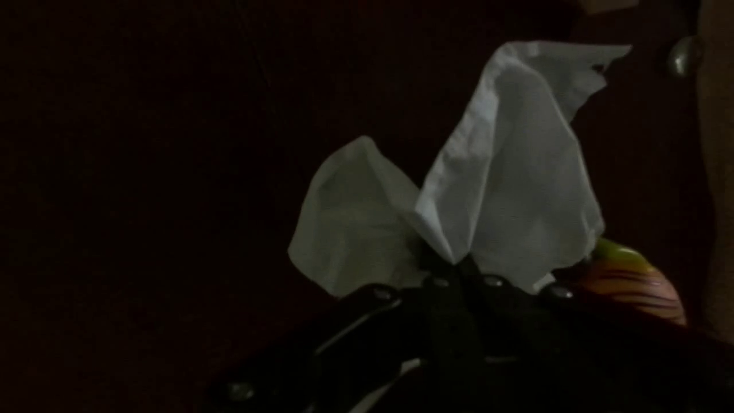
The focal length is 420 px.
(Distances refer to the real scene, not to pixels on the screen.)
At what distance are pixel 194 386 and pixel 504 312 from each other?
0.482ft

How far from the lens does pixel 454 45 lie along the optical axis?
6.72 inches

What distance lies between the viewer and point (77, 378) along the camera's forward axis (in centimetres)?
17.0

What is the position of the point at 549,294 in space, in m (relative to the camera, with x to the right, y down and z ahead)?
(0.051, 0.024, 0.120)

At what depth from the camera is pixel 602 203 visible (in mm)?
221

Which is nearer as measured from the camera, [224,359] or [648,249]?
[224,359]

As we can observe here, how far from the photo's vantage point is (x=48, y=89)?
5.36 inches

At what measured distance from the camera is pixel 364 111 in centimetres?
16.8

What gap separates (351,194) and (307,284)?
0.055m

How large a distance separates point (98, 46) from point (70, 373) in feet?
0.414

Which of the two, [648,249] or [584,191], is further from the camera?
[648,249]

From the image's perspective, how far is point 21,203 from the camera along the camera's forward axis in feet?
0.473

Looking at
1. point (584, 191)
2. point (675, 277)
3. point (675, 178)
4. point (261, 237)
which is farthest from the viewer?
point (675, 277)

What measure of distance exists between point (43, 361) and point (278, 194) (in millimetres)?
111

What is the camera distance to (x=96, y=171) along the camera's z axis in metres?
0.148

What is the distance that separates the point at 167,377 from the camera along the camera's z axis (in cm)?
18.1

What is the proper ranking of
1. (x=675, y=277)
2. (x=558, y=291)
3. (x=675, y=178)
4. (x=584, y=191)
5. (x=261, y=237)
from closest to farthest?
(x=558, y=291), (x=584, y=191), (x=261, y=237), (x=675, y=178), (x=675, y=277)

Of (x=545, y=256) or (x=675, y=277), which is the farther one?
(x=675, y=277)

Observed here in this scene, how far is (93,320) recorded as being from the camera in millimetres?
164

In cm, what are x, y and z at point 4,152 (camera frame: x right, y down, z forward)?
(-12.0, -1.9, 13.8)

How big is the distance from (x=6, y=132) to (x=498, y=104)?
0.163m

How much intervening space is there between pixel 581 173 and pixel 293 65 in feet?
0.361

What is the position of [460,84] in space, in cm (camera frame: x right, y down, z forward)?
(3.8, -5.3, 17.7)
